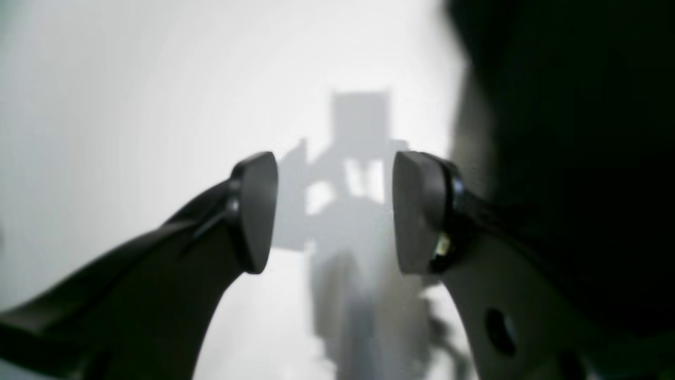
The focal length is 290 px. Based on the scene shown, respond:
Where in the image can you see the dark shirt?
(569, 158)

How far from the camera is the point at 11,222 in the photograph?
10.00 inches
